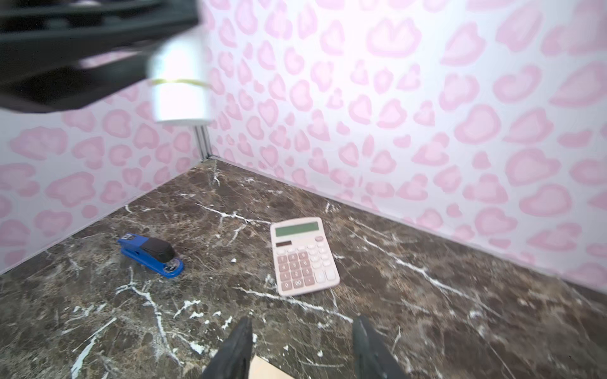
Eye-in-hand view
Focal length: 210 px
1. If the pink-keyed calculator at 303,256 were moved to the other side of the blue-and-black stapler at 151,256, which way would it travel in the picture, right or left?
left
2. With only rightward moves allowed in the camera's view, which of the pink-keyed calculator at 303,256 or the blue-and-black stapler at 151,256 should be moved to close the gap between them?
the blue-and-black stapler
